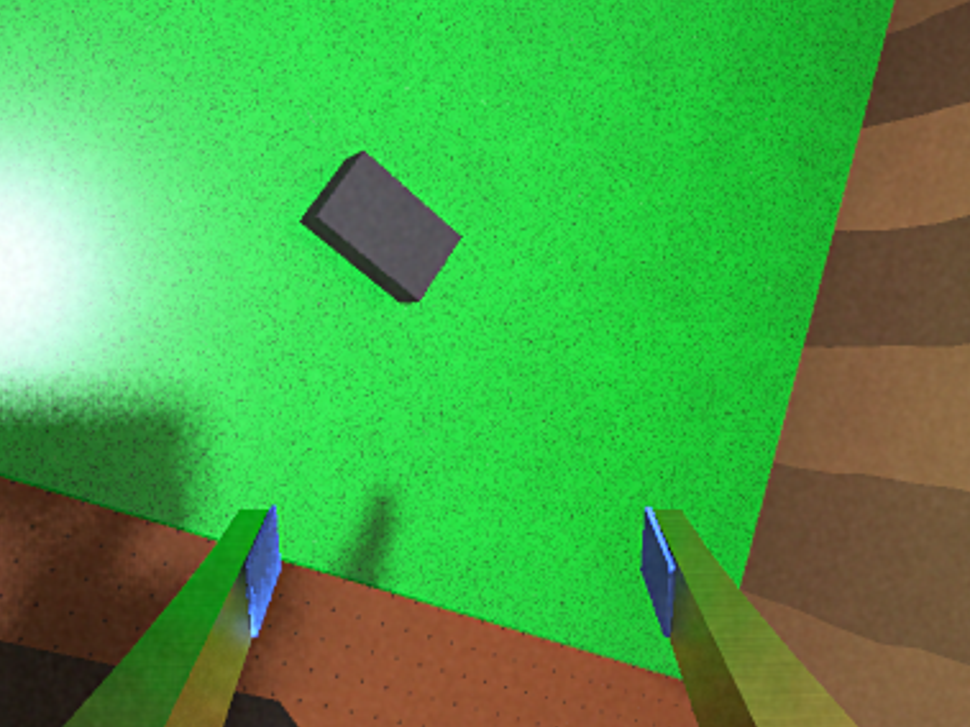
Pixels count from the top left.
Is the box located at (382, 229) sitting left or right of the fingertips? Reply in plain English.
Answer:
Relative to the end effector, the box located at (382, 229) falls on the left.
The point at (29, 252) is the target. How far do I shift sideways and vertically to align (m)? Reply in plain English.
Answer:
The horizontal and vertical correction to target the point at (29, 252) is 0.221 m left and 0.003 m up.
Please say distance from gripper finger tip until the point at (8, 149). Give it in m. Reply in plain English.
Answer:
The point at (8, 149) is located 0.354 m from the end effector's fingertips.
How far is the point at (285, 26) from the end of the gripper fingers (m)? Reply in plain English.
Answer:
The point at (285, 26) sits 0.392 m from the gripper's fingertips.
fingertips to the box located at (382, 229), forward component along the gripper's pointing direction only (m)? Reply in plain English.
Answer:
In the pointing direction, the distance still to close between the jaws and the box located at (382, 229) is 0.320 m.
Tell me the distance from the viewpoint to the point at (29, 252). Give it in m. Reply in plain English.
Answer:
The camera's distance to the point at (29, 252) comes out to 0.418 m.
